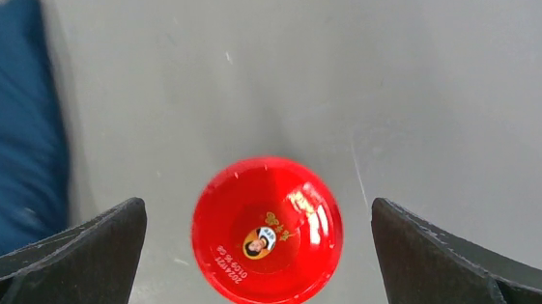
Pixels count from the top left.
jaw tip to the blue cloth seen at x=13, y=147 distance = 23.1 cm
